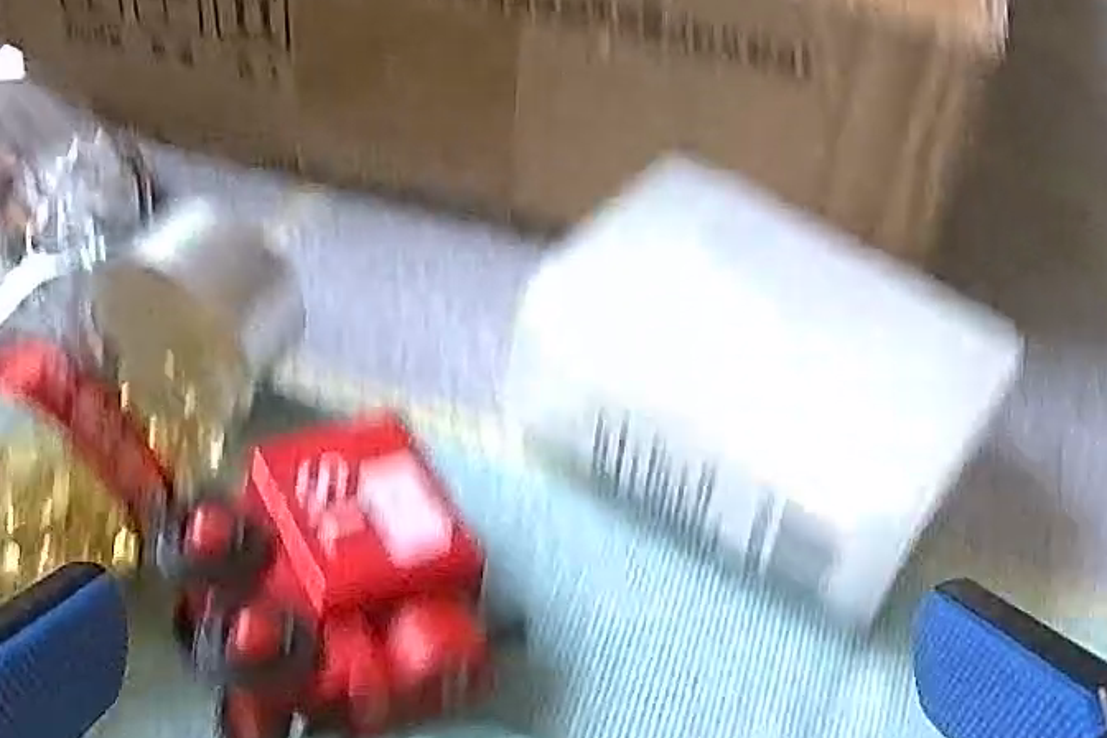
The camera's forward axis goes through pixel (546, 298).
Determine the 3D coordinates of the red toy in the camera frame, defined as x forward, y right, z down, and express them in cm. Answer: (18.5, -2.9, 4.7)
